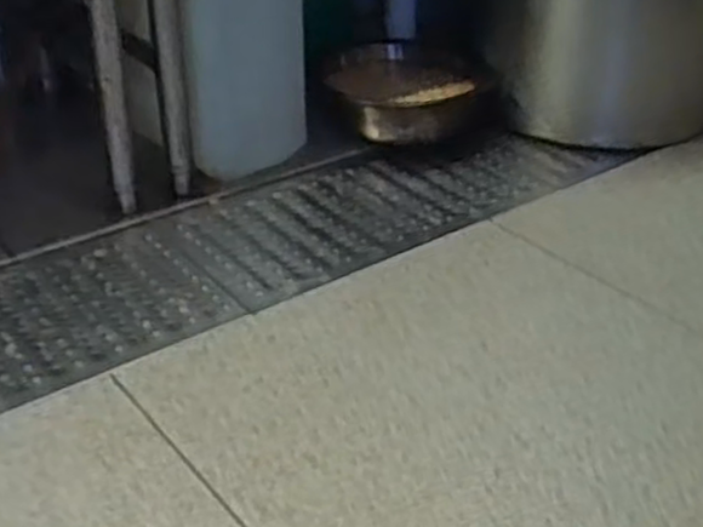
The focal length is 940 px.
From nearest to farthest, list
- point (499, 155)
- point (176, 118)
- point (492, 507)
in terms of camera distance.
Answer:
point (492, 507)
point (176, 118)
point (499, 155)

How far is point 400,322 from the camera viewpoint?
1.134 meters

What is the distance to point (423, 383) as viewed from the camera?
1046 mm

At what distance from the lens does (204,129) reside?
4.573ft

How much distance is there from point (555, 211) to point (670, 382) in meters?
0.393

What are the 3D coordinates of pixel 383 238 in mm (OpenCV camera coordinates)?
(46, -36, 1316)

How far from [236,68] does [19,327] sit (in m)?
0.481

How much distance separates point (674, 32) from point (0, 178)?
1184mm

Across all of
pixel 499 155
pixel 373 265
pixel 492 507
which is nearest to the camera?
pixel 492 507

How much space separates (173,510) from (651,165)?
0.993 m

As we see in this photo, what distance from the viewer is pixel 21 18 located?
1606 millimetres

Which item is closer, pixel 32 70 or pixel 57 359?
pixel 57 359

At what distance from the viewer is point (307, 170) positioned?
1.507m

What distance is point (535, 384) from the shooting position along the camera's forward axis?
105.4 centimetres

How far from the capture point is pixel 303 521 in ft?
2.897

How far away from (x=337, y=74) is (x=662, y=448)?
2.934ft

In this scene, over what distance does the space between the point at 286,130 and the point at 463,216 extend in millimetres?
308

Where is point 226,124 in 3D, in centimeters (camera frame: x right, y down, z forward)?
(-18.6, -20.8, 140.0)

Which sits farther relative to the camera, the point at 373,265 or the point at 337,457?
the point at 373,265

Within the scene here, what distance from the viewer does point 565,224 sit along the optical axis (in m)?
1.351

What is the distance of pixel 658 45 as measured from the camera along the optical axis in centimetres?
159.4

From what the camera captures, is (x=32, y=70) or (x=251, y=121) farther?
(x=32, y=70)

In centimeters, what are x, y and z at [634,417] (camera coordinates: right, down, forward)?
(30.4, 16.5, 100.2)
